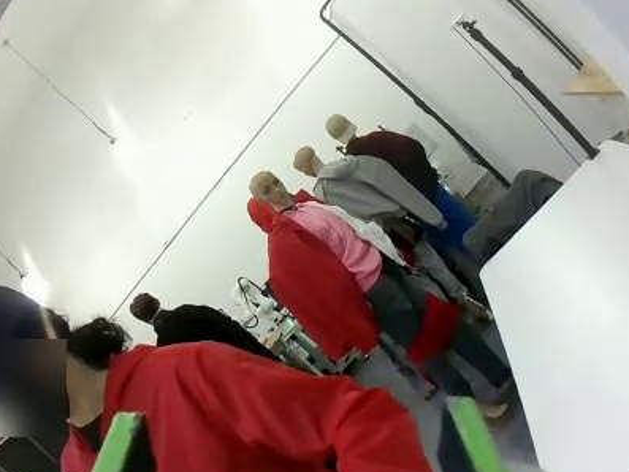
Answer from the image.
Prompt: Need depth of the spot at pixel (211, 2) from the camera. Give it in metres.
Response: 5.18 metres

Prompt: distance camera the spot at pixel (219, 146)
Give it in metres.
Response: 5.46 metres

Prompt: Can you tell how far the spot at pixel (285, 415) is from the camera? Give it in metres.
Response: 0.78 metres

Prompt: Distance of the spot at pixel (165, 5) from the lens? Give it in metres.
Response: 5.21 metres

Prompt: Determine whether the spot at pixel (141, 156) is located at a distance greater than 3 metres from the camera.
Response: yes

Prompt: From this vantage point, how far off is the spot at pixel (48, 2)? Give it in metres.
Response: 5.28 metres

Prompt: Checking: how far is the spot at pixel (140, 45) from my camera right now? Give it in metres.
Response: 5.31 metres

